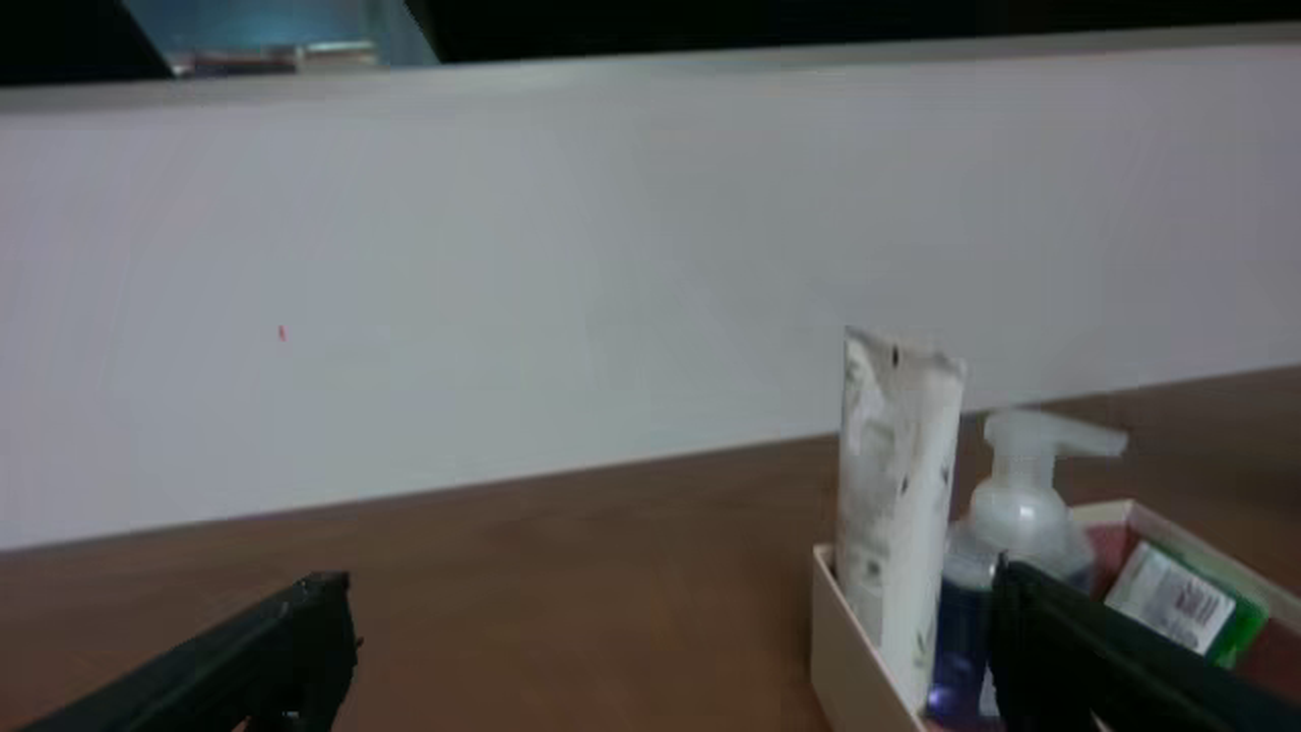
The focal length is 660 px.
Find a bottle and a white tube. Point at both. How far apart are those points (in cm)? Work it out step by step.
Bottle: at (1019, 521), depth ≈ 30.6 cm
White tube: at (905, 383), depth ≈ 28.0 cm
Difference across the image ≈ 9.1 cm
Depth difference = 30.6 - 28.0 = 2.6 cm
Distance = sqrt(difference across the image^2 + depth difference^2) = sqrt(9.1^2 + 2.6^2) = 9.5 cm
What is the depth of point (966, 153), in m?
0.621
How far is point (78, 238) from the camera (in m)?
0.521
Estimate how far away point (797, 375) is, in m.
0.665
